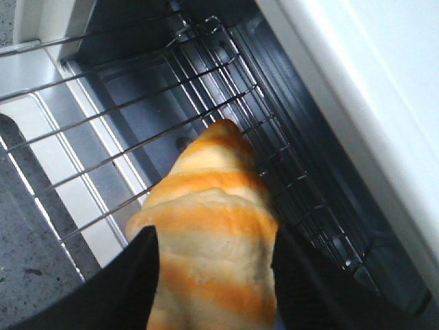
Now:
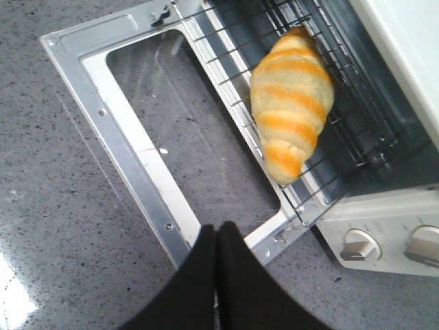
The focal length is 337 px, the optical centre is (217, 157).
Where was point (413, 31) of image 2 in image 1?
out of view
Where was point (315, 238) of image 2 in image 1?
out of view
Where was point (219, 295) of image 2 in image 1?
on the gripper
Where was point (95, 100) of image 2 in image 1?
out of view
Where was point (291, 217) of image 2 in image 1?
out of view
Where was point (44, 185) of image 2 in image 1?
out of view
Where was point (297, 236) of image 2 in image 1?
out of view
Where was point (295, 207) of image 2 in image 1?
out of view
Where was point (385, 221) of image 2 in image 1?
out of view
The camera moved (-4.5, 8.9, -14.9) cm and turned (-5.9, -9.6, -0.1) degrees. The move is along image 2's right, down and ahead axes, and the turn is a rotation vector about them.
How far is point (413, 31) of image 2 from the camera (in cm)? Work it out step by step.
In image 1: out of view, so can't triangulate
Depth by eye ~ 24.0 cm
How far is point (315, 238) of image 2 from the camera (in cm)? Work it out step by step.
In image 1: out of view, so can't triangulate
Depth by eye ~ 40.3 cm
